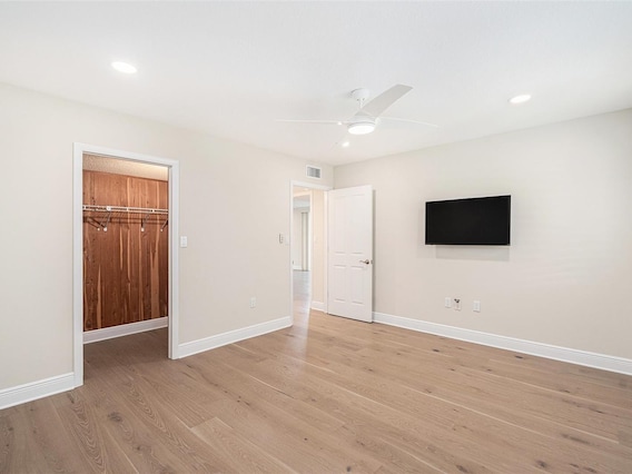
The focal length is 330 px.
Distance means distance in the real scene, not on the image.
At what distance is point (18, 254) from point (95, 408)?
1.40m

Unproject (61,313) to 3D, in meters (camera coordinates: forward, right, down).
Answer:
(2.92, -2.25, 0.68)

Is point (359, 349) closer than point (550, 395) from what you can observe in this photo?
No

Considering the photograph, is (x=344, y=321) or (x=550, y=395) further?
(x=344, y=321)

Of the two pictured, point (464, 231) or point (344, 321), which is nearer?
point (464, 231)

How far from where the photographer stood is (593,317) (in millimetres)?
3327

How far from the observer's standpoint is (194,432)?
2.28 meters

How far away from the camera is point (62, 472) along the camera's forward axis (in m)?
1.92

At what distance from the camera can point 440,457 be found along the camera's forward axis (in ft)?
6.55

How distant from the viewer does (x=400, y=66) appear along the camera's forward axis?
2345 millimetres

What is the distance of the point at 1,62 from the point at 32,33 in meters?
0.60

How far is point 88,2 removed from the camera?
1.74m

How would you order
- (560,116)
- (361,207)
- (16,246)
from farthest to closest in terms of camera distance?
1. (361,207)
2. (560,116)
3. (16,246)

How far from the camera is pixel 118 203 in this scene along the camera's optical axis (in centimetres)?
457

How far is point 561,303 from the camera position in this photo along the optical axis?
350 cm

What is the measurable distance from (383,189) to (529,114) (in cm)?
217

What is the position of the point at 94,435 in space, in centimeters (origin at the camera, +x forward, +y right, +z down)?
(226, -152, 136)

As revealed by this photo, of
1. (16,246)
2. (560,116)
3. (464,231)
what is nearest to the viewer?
(16,246)

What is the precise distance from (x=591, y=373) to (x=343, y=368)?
2450mm

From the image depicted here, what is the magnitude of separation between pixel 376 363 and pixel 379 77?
2754 mm

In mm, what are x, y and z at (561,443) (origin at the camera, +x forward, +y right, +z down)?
(2132, 1625, 1366)

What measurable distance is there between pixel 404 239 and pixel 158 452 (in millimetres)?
3817

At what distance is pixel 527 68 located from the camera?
2370mm
